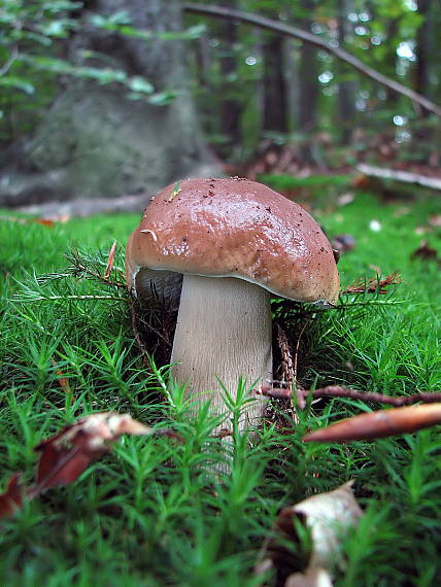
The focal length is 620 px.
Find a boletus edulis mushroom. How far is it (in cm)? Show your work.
Location: (227, 278)
Edges: (227, 179), (241, 426)
Apparent size = √((241 − 227)² + (426 − 179)²) = 247 px
True size ≈ 12.3 cm
Distance = focal length × true size / apparent size = 620 × 12.3 / 247 = 30.9 cm
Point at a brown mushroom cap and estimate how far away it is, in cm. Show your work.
Location: (235, 239)
Edges: (142, 218), (334, 260)
Apparent size = √((334 − 142)² + (260 − 218)²) = 197 px
True size ≈ 9.4 cm
Distance = focal length × true size / apparent size = 620 × 9.4 / 197 = 29.6 cm
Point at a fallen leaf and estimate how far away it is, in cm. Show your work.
Location: (80, 447)
Edges: (30, 490), (130, 416)
Apparent size = √((130 − 30)² + (490 − 416)²) = 124 px
True size ≈ 4.8 cm
Distance = focal length × true size / apparent size = 620 × 4.8 / 124 = 24.0 cm
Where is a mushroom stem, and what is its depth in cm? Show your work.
Location: (223, 341)
Edges: (216, 279), (239, 427)
Apparent size = √((239 − 216)² + (427 − 279)²) = 150 px
True size ≈ 7.9 cm
Distance = focal length × true size / apparent size = 620 × 7.9 / 150 = 32.7 cm
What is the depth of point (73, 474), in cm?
23.7
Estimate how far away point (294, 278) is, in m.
0.297
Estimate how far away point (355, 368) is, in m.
0.341
